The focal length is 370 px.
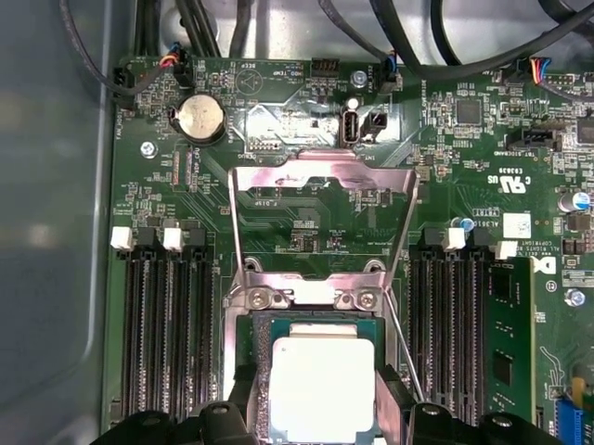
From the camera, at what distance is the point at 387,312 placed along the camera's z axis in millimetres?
163

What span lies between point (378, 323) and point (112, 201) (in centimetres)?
12.9

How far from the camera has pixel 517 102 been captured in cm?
17.2

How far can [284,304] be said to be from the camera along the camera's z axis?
161mm

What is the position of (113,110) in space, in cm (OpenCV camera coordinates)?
(-8.2, -5.2, 16.5)

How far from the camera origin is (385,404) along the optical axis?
0.426 ft

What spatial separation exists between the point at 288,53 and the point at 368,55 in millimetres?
40

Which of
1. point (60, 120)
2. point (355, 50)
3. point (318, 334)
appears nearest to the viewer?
point (60, 120)

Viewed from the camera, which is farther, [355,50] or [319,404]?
[355,50]

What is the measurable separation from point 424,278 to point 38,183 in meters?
0.152

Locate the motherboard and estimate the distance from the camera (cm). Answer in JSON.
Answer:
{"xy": [464, 185], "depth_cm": 16.9}

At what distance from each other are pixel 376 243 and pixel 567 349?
10.0 centimetres

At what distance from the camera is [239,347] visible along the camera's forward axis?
16.0cm

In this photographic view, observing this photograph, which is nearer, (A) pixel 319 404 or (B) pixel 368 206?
(A) pixel 319 404

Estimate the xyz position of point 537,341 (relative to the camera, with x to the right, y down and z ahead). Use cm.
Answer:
(11.0, 5.3, 16.6)

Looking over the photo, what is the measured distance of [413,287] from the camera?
0.163m

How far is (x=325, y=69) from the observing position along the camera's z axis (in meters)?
0.167

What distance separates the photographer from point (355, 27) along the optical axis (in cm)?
18.5
